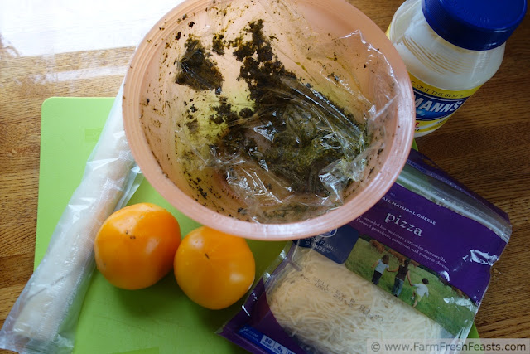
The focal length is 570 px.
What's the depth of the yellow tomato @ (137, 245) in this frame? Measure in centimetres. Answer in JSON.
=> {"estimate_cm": 44.3}
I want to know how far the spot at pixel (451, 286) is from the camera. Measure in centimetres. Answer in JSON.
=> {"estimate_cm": 45.8}
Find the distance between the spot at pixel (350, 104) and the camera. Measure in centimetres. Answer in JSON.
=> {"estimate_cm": 49.6}
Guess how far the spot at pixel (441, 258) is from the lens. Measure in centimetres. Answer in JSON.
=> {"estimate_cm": 46.4}
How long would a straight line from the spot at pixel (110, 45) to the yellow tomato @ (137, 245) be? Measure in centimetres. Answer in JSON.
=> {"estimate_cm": 23.6}
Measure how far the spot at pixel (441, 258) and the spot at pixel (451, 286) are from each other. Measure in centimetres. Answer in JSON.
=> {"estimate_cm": 2.3}
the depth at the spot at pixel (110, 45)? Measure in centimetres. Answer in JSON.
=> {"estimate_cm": 57.6}
